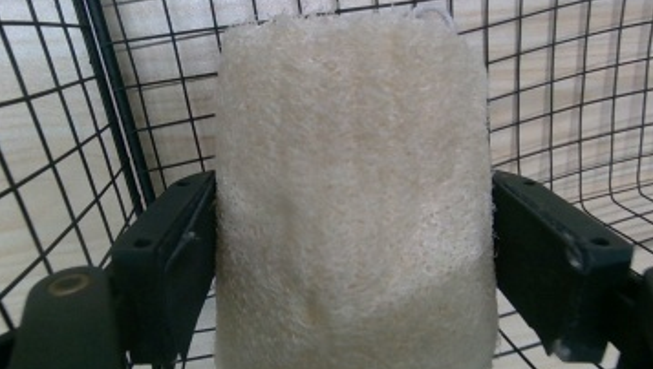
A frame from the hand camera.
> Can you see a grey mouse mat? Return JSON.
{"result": false}
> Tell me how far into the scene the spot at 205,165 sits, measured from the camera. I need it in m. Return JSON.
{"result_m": 0.132}
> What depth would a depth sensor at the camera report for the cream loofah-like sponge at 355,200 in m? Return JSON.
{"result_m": 0.070}
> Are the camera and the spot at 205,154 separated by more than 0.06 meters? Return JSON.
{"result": true}
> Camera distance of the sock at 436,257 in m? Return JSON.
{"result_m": null}
